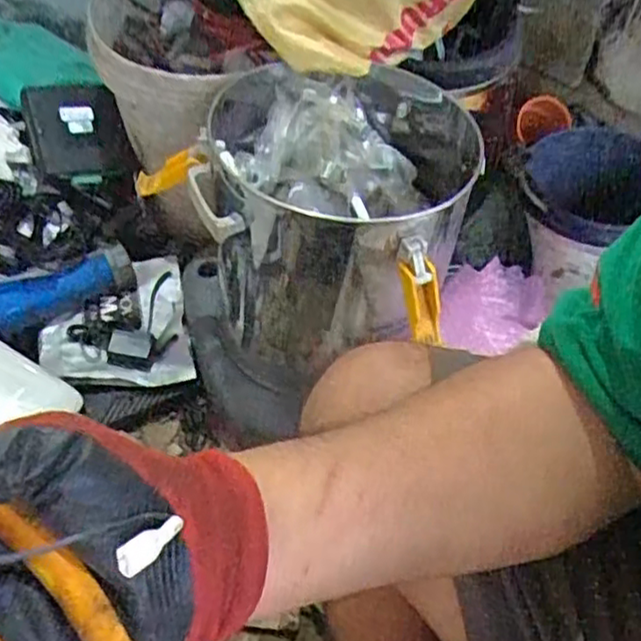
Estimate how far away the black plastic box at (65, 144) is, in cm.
98.9
